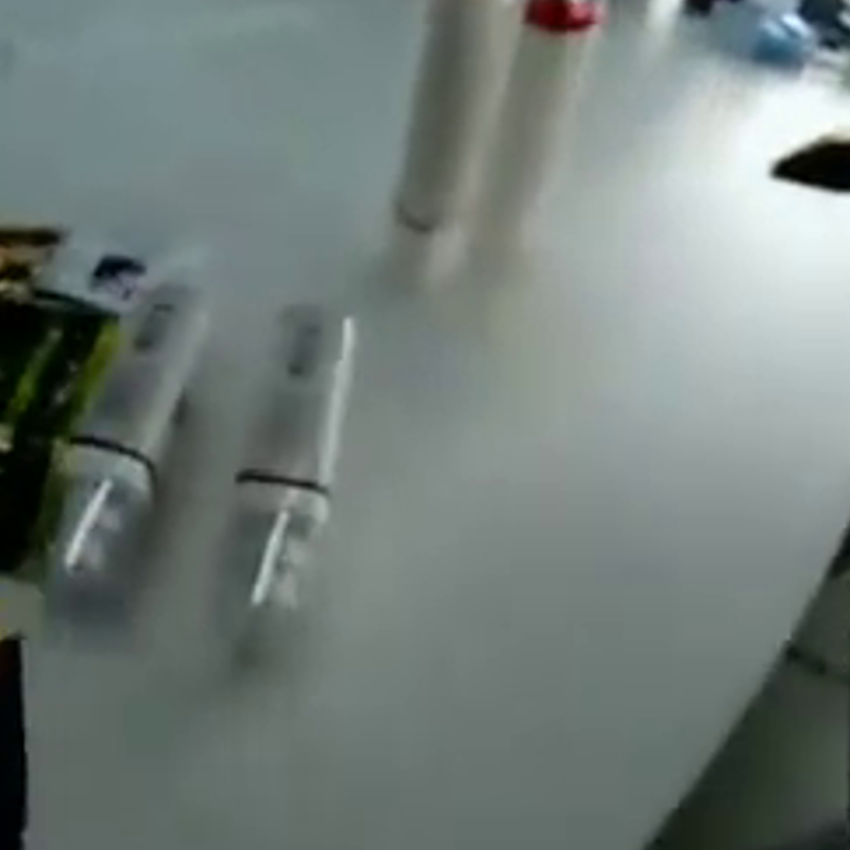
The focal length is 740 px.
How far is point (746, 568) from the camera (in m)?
0.241
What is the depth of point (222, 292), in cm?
30.7
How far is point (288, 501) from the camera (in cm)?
20.0
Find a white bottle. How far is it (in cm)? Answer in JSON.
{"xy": [285, 487], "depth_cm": 20.3}
